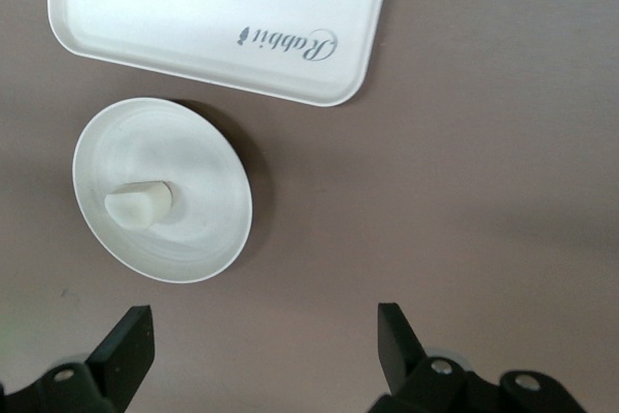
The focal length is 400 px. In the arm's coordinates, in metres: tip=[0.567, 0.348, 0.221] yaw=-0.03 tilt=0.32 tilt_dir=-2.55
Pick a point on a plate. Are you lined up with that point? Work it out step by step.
Plate: pixel (203, 224)
Where the gripper would land: (341, 161)
Gap right in the picture ~ -0.143 m
Gap up in the picture ~ -0.075 m
Picture right, in the arm's axes = (cos(yaw), sin(yaw)) = (cos(-0.03), sin(-0.03)) = (1.000, -0.030)
Picture up, in the arm's axes = (-sin(yaw), cos(yaw)) = (0.030, 1.000)
Move = gap right * picture right + gap up * picture up = -0.143 * (1.000, -0.030) + (-0.075) * (0.030, 1.000) = (-0.145, -0.071) m
Target = tip + move = (0.567, 0.348) + (-0.145, -0.071) = (0.422, 0.277) m
Distance to move = sqrt((-0.145)**2 + (-0.071)**2) = 0.161 m
Lined up (within 0.02 m)? 0.161 >= 0.02, so no
